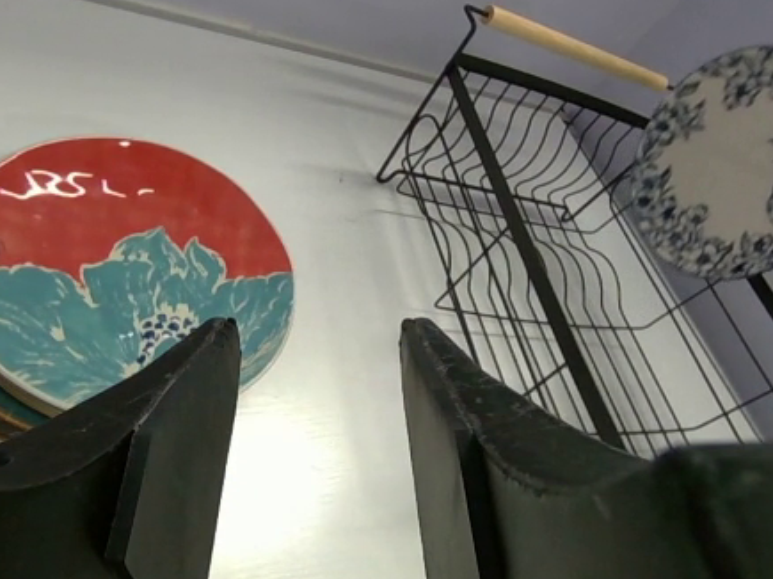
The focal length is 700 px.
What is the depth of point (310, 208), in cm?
62.5
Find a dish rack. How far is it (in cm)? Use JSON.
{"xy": [653, 357], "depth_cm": 75.9}
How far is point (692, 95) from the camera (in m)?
0.67
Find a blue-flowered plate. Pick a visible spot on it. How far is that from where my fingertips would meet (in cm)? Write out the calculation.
Where the fingertips would meet: pixel (317, 329), depth ≈ 14.9 cm
Blue-flowered plate: pixel (740, 137), depth ≈ 62.6 cm
Forward = object depth - fingertip depth = 62.6 - 14.9 = 47.7 cm
Right of the fingertips ≈ 36.5 cm
Down from the fingertips ≈ -12.1 cm
Total distance = √(forward² + right² + down²) = √(47.7² + 36.5² + (-12.1)²) = 61.3 cm
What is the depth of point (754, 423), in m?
0.80
